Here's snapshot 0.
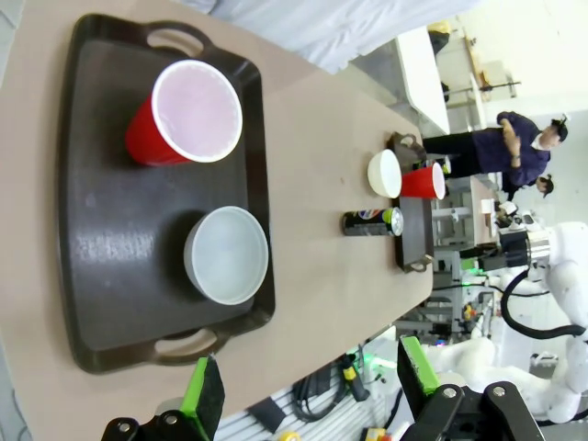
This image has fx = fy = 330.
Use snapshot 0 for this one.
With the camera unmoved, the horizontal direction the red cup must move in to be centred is left.
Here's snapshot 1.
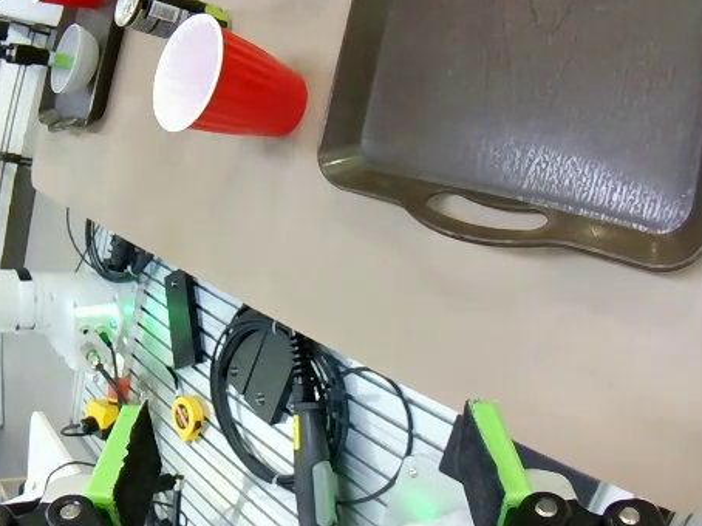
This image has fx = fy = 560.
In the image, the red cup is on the left.
